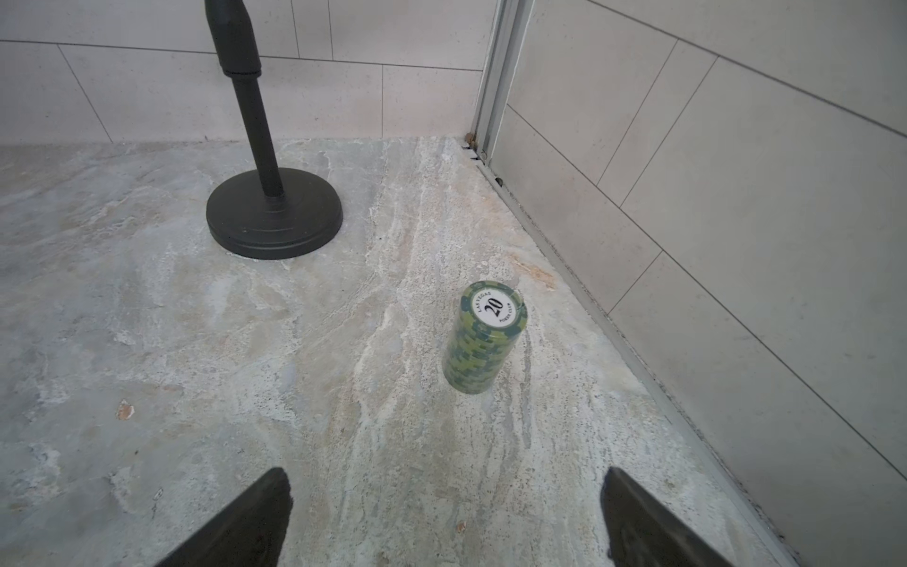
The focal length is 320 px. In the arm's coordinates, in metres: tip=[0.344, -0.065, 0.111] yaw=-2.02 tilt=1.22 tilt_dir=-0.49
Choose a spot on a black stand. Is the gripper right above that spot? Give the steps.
Black stand: pixel (273, 210)
Where the gripper would land: (415, 542)
Error right in the picture: about -0.141 m
Error up in the picture: about 0.212 m
Picture right, in the arm's axes = (cos(yaw), sin(yaw)) = (cos(-2.02), sin(-2.02)) = (-0.434, -0.901)
Picture up, in the arm's axes = (-sin(yaw), cos(yaw)) = (0.901, -0.434)
Move = error right * picture right + error up * picture up = -0.141 * (-0.434, -0.901) + 0.212 * (0.901, -0.434) = (0.252, 0.035) m
New position = tip + move = (0.344, -0.065) + (0.252, 0.035) = (0.596, -0.030) m
Distance to move = sqrt(0.252^2 + 0.035^2) = 0.254 m
Lined up (within 0.02 m)? 0.254 >= 0.02, so no
